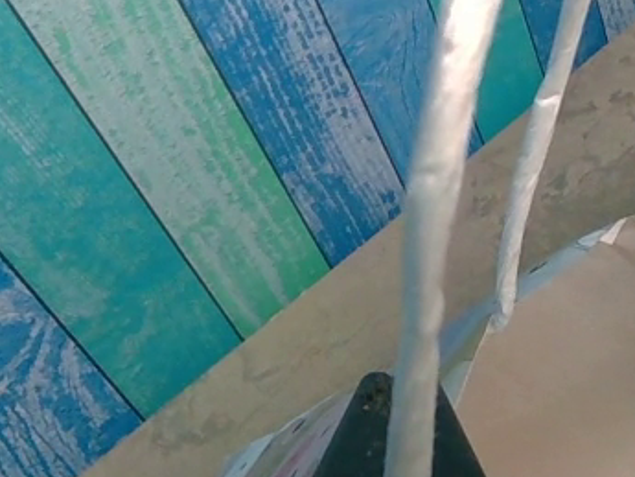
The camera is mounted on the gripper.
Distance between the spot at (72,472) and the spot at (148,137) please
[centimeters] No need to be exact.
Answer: ~26 cm
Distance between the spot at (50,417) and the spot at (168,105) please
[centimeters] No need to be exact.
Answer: ~24 cm
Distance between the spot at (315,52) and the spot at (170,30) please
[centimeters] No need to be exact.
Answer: ~12 cm
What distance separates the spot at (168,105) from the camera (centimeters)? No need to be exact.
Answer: Estimated at 52 cm.
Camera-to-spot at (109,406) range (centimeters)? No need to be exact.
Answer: About 57 cm.
